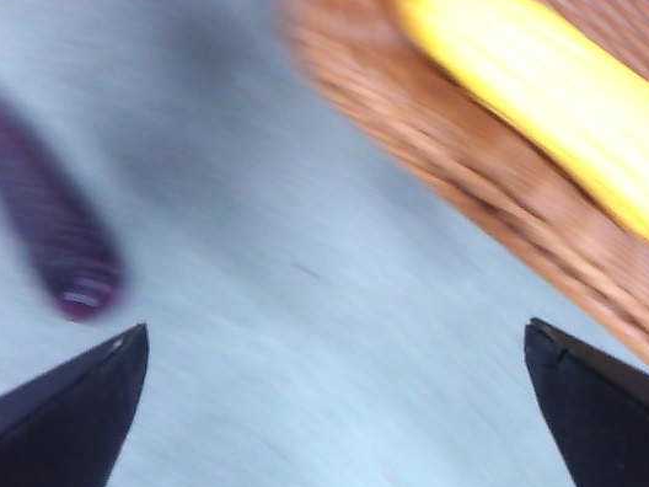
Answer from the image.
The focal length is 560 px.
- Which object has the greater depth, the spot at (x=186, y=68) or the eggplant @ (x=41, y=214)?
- Looks like the spot at (x=186, y=68).
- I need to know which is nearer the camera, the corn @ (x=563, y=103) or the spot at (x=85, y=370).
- That would be the spot at (x=85, y=370).
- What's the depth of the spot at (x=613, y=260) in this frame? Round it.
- Approximately 20 centimeters.
